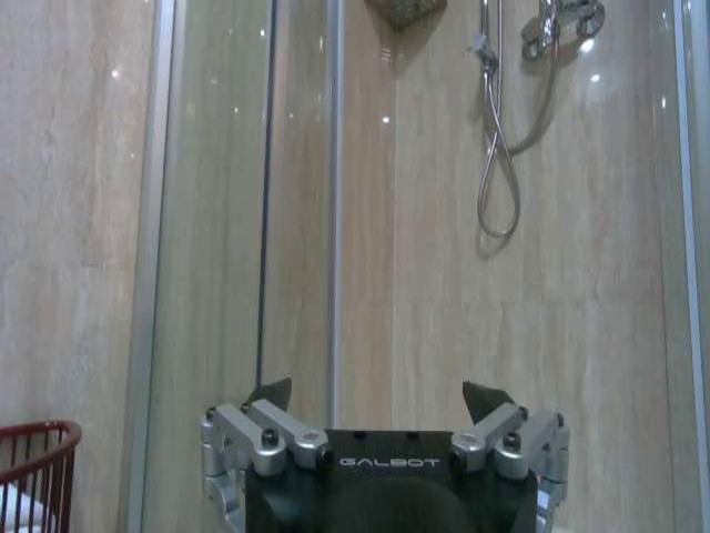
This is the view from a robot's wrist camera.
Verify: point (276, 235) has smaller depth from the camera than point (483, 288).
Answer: Yes
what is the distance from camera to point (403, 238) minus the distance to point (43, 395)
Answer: 70 cm
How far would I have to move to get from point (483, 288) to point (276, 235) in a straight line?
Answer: 59 cm
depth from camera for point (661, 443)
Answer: 78 cm
